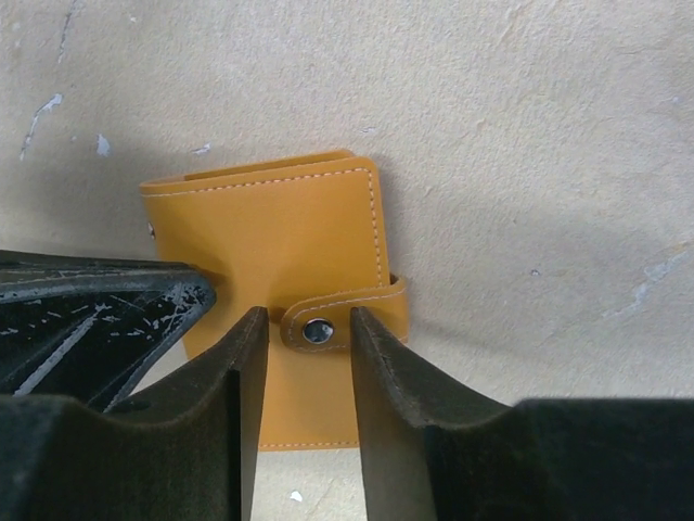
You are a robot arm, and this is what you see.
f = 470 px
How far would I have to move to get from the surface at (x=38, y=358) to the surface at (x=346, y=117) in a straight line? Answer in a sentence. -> The real-world distance between the surface at (x=38, y=358) and the surface at (x=346, y=117) is approximately 10.9 centimeters.
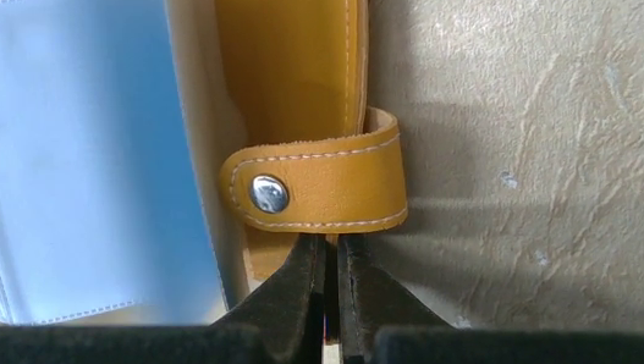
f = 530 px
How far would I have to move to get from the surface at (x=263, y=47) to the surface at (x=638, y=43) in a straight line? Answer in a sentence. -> The real-world distance between the surface at (x=263, y=47) and the surface at (x=638, y=43) is approximately 8.5 centimeters.
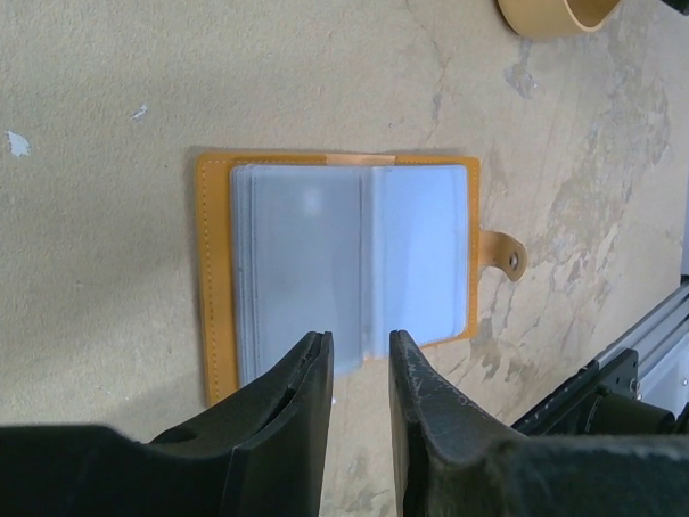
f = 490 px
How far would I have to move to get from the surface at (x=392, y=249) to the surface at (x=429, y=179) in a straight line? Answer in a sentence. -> The real-world distance between the surface at (x=392, y=249) and the surface at (x=429, y=179) is approximately 4.2 centimeters.
